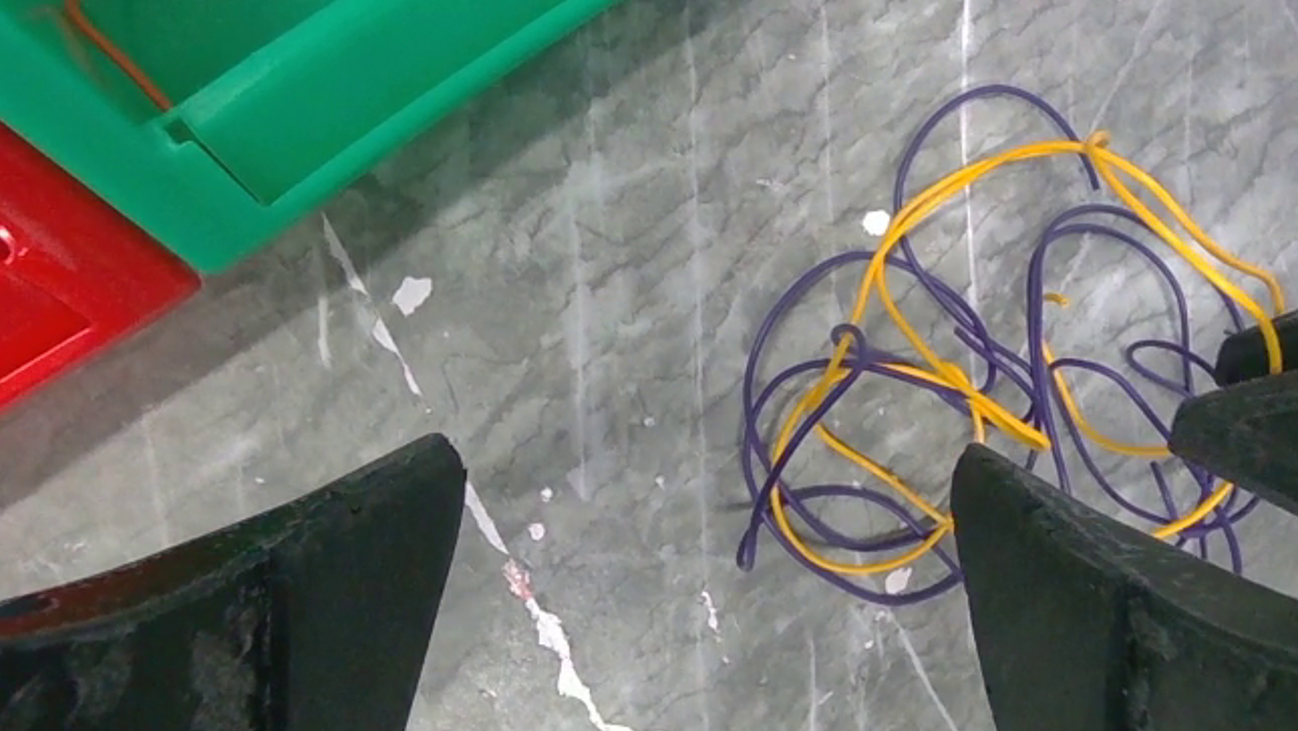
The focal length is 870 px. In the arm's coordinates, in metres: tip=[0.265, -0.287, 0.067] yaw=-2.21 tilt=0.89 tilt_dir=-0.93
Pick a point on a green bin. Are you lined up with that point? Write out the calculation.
Green bin: at (316, 27)
Where the gripper would land, going straight down: (628, 418)
Gap right in the picture ≈ -0.062 m
Gap up in the picture ≈ 0.068 m
Picture right, in the arm's axes = (cos(yaw), sin(yaw)) = (cos(-2.21), sin(-2.21)) = (-0.597, -0.803)
Picture up, in the arm's axes = (-sin(yaw), cos(yaw)) = (0.803, -0.597)
Move = gap right × picture right + gap up × picture up = -0.062 × (-0.597, -0.803) + 0.068 × (0.803, -0.597) = (0.092, 0.009) m
Target = tip + move = (0.265, -0.287) + (0.092, 0.009) = (0.357, -0.278) m
Length of the move = √(0.092² + 0.009²) = 0.092 m
Lined up (within 0.02 m)? 0.092 ≥ 0.02, so no
